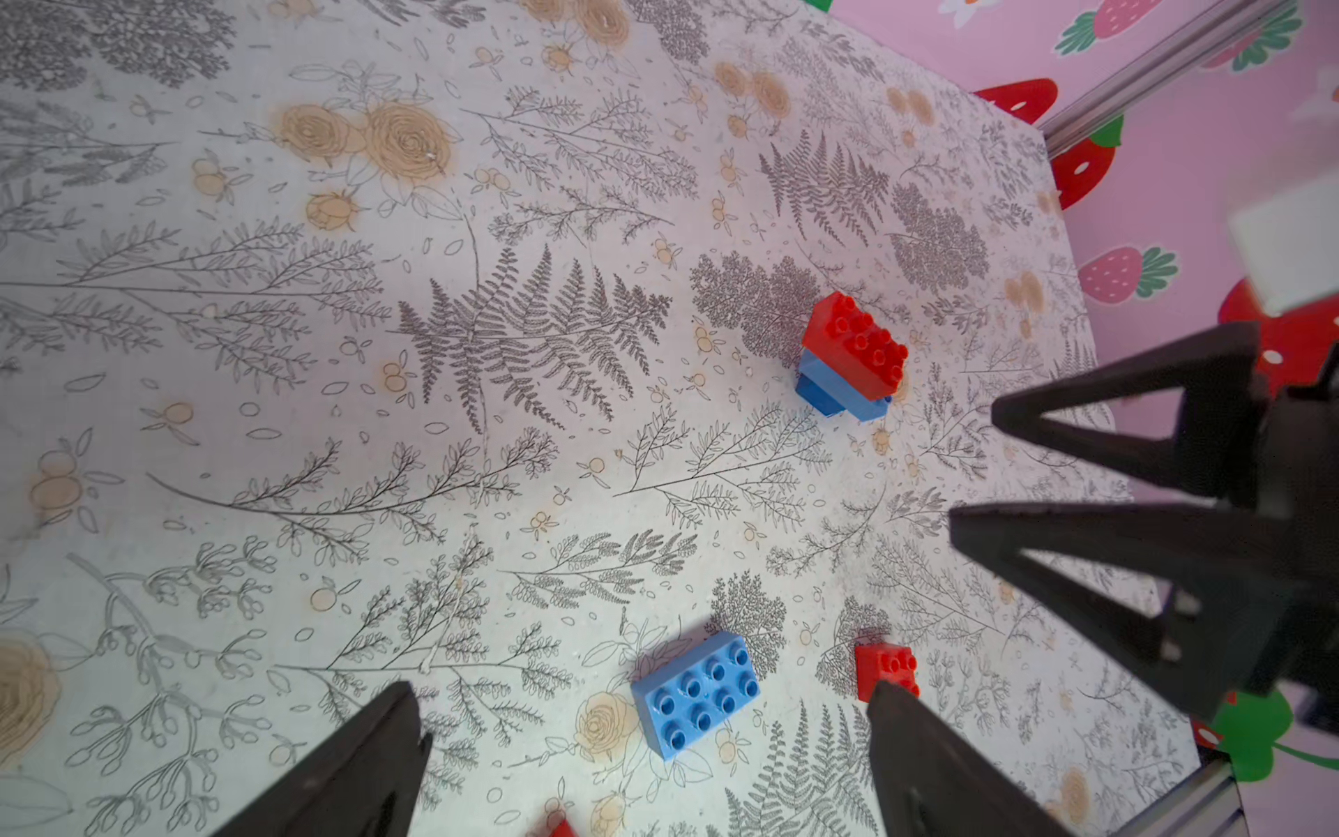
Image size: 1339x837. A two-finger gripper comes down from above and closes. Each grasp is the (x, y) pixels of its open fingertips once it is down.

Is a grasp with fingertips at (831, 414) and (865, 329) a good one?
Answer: Yes

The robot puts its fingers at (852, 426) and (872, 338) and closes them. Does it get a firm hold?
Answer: Yes

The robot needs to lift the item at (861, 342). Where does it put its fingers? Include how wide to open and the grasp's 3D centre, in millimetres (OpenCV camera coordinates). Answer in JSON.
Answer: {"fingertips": [[794, 380], [825, 291]], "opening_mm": 72, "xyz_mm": [103, -61, 302]}

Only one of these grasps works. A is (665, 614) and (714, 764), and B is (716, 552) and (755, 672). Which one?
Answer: A

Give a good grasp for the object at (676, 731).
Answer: [[675, 635], [709, 739]]

